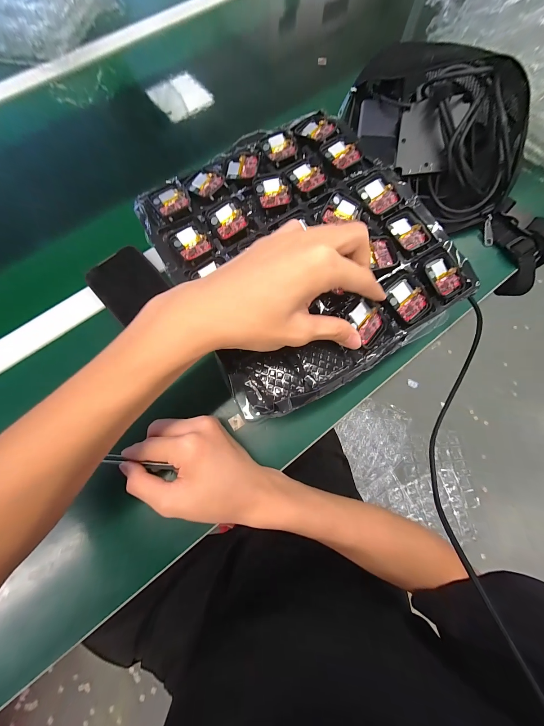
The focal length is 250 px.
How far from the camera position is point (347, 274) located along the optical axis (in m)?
0.173

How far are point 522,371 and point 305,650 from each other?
1.293 m

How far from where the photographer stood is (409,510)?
2.911 feet

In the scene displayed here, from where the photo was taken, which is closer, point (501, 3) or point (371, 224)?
point (371, 224)

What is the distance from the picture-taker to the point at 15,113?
2.417 feet

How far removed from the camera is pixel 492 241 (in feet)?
1.198

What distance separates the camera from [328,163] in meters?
0.279

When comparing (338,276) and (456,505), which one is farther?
(456,505)

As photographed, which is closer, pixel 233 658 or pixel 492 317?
pixel 233 658

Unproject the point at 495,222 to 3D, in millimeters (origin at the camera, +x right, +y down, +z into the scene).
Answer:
(327, -206, 369)

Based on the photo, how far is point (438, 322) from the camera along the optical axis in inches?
11.91

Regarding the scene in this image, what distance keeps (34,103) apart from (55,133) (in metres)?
0.094

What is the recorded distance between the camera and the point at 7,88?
1.458 ft

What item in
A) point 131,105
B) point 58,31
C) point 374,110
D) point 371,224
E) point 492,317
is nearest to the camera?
point 371,224

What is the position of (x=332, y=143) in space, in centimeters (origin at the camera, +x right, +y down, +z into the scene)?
(6.8, -24.8, 28.5)

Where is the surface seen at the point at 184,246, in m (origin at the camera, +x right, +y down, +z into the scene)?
(-0.089, -0.119, 0.258)

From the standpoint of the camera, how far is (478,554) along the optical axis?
879 mm

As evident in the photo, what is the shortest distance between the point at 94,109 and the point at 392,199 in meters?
1.560

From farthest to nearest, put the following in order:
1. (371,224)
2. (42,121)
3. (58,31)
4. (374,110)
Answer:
(42,121), (58,31), (374,110), (371,224)

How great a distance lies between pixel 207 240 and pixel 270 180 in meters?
0.098

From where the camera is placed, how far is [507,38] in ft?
1.176

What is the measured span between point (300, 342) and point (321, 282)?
0.047m

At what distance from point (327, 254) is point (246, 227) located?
14.0cm
